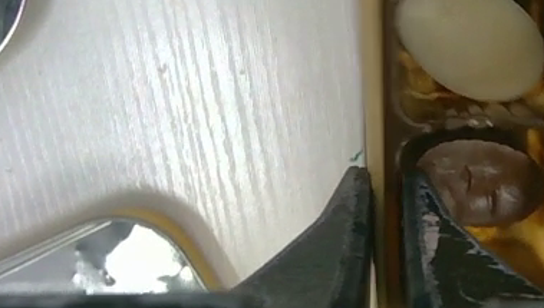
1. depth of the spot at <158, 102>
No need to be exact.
185 mm.
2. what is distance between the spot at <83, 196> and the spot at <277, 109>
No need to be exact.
63 mm.
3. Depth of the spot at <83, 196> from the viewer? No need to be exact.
196 mm.
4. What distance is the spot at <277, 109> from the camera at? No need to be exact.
181 mm.
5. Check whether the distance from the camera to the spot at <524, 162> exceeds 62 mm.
Yes.
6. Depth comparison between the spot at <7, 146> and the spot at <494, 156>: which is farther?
The spot at <7, 146>.
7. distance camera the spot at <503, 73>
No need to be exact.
142 mm.
